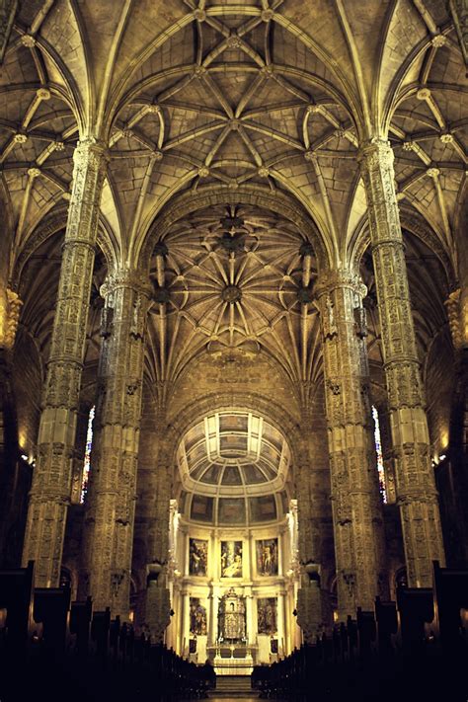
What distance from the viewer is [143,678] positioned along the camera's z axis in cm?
1066

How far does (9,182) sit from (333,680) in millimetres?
21016

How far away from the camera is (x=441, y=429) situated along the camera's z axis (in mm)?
31766

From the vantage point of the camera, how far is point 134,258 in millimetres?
24953

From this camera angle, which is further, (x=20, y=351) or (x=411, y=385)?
(x=20, y=351)

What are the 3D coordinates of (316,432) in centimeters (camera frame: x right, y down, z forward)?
(487, 484, 3753)

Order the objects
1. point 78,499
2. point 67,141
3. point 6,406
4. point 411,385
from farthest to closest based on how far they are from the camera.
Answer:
point 78,499, point 6,406, point 67,141, point 411,385

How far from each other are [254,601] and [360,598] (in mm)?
29456

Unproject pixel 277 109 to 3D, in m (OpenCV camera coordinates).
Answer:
(1.62, -8.92, 23.42)

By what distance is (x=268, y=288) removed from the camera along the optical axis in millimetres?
37219

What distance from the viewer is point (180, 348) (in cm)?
3916

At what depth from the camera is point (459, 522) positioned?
28.9 m

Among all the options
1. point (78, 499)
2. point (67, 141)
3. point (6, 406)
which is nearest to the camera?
point (67, 141)

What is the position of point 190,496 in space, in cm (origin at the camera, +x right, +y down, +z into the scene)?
(-338, 1118, 4894)

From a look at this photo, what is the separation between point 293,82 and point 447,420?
17.6 metres

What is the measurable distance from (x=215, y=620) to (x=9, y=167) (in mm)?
34842

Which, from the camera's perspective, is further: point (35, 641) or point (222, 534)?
point (222, 534)

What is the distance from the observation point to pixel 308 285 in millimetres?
36000

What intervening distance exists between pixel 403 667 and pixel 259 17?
19.5m

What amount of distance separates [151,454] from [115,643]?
29.0 metres

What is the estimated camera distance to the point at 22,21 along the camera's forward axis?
17875 millimetres

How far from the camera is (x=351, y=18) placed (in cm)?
1872

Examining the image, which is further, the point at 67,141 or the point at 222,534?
the point at 222,534
